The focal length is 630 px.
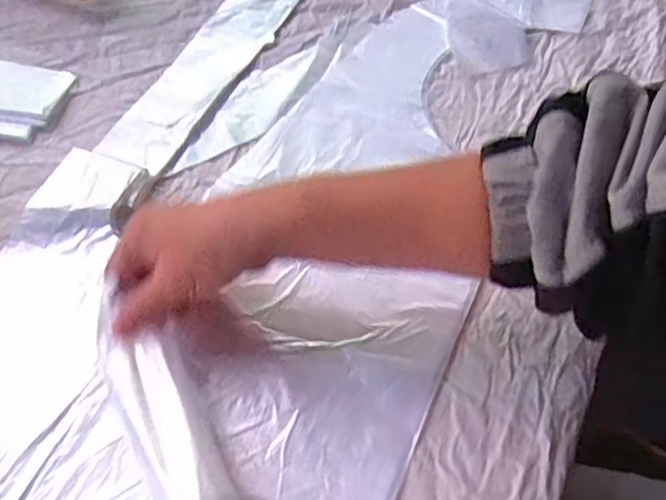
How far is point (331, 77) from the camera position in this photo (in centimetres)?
53.0

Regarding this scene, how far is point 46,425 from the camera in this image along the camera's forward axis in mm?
364

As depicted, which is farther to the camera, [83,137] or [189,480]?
[83,137]

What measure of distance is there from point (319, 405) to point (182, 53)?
0.35 meters

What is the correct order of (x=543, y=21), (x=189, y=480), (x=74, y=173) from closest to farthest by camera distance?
1. (x=189, y=480)
2. (x=74, y=173)
3. (x=543, y=21)

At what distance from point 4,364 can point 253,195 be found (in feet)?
0.66

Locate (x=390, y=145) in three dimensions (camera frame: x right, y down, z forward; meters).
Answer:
(0.043, -0.079, 0.485)

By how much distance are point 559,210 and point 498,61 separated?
278 mm

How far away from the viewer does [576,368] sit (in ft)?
1.27

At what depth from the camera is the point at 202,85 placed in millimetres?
533

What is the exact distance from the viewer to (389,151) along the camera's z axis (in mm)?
483

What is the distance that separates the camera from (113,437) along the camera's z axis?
35.9cm

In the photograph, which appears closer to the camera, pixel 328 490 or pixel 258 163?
pixel 328 490

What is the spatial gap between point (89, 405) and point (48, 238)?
0.13 metres

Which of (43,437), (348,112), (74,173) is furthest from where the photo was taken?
(348,112)

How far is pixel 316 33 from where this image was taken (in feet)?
1.89

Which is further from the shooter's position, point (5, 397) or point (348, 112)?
point (348, 112)

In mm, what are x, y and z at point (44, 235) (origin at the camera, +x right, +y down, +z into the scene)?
(-203, -10, 436)

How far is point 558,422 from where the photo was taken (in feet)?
1.20

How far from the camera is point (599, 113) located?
0.29m

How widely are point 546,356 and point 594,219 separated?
0.13 meters

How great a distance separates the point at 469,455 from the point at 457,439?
0.41 inches

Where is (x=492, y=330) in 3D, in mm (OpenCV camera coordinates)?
(99, 50, 399)
